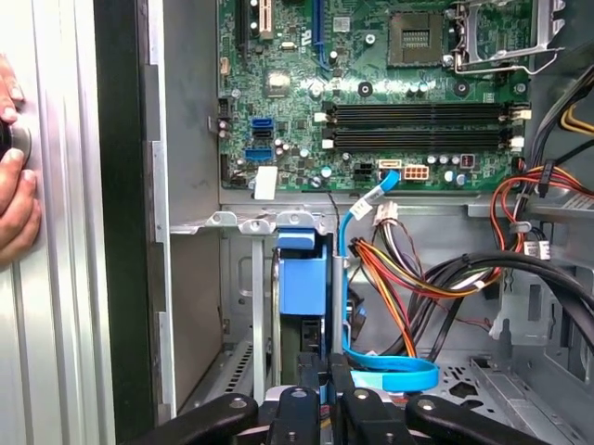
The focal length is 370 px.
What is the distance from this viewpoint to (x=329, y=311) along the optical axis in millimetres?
177

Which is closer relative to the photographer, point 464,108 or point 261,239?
point 261,239

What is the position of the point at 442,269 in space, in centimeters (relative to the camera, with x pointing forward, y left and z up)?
(26.5, -10.5, -3.0)

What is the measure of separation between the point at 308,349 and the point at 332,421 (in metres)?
0.06

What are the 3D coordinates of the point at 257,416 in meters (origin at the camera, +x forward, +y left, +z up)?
(0.104, 0.011, -0.054)

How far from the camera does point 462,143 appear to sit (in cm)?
28.2

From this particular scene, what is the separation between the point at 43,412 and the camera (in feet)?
1.20

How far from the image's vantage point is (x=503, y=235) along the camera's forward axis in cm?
28.2

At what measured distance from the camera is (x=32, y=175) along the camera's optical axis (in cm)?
33.7

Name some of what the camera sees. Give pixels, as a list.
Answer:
- blue flat cable [390, 375]

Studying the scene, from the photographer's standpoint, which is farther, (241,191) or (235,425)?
(241,191)

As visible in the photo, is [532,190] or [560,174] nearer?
[560,174]

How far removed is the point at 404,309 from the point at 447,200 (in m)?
0.11

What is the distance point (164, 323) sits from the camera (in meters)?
0.17

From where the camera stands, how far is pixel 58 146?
1.108 feet

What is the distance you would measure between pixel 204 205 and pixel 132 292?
0.13 m

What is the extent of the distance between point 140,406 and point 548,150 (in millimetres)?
333

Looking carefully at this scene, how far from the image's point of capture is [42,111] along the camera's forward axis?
335 mm
